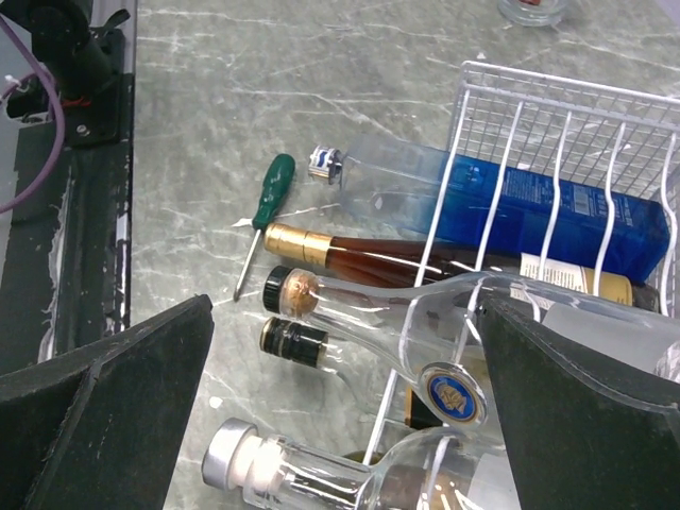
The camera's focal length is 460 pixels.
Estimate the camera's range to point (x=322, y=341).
Around 35.2 centimetres.
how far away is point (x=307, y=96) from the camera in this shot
It's roughly 55.6 centimetres from the lens.
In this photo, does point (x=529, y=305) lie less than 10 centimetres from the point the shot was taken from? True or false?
false
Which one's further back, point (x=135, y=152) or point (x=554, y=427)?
Point (x=135, y=152) is the farther one.
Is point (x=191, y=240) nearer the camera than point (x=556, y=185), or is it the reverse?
Pretty sure it's point (x=556, y=185).
